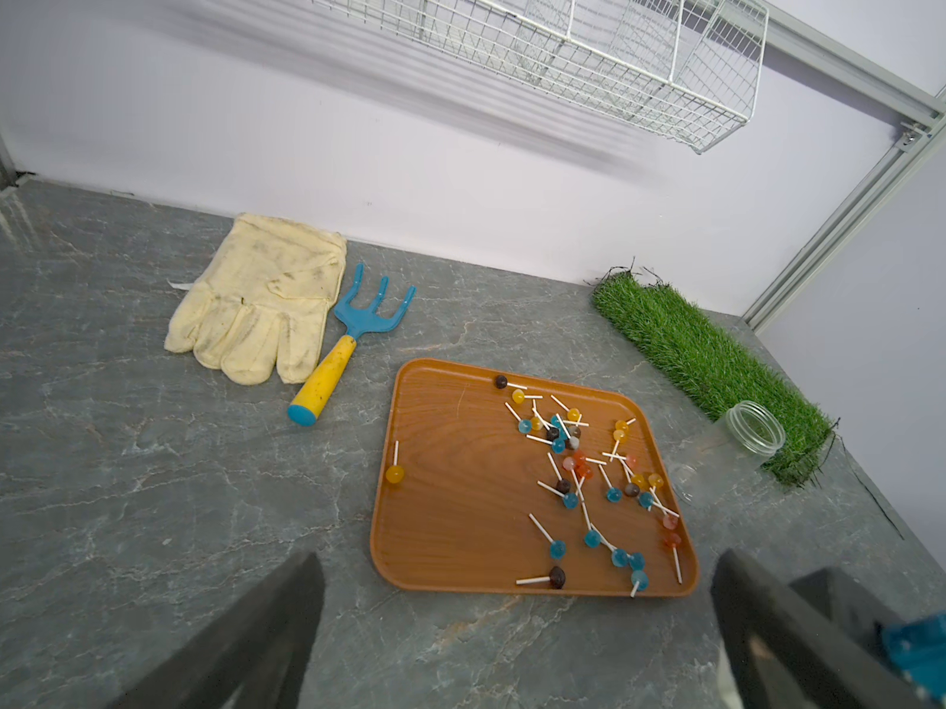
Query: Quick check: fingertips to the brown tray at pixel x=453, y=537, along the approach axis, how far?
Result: Roughly 6.6 in ahead of the tips.
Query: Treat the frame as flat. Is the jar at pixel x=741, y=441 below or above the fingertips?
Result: In the frame, the jar at pixel x=741, y=441 is above the fingertips.
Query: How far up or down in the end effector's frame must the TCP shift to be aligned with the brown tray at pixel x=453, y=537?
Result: Move the gripper 7.6 in down.
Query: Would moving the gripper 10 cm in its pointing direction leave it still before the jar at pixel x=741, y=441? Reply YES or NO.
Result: YES.
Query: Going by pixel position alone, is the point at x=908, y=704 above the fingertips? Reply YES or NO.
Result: NO.
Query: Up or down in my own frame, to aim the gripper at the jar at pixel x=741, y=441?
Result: It's down in the gripper's frame.
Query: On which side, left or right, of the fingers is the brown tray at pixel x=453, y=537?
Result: Left, I think.
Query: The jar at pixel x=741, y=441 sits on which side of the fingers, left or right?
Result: Pretty sure it's right.
